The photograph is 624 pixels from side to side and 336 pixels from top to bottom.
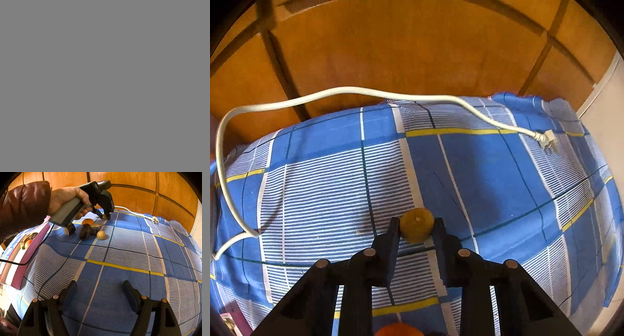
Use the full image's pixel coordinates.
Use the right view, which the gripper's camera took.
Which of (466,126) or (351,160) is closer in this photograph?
(351,160)

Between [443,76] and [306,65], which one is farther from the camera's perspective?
[443,76]

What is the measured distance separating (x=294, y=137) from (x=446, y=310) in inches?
9.24

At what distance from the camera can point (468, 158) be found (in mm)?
153

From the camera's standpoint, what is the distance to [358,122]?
156 millimetres

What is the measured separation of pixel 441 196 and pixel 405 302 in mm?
95

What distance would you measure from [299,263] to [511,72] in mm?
362

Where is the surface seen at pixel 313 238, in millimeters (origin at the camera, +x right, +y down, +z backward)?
(-86, 49, -108)

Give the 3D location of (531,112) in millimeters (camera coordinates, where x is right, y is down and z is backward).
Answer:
(213, -125, -215)

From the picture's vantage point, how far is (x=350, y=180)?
0.435ft

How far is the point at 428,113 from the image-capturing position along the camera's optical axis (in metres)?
0.17

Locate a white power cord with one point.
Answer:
(287, 102)

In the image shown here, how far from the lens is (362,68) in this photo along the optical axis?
5.57 inches

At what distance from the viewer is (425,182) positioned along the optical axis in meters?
0.14

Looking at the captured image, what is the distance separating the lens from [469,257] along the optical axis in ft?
0.24

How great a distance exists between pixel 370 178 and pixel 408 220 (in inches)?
2.04

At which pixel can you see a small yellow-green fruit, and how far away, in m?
(417,225), 0.108 m

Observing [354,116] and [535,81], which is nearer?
[354,116]

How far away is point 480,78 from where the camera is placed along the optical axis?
0.621 ft
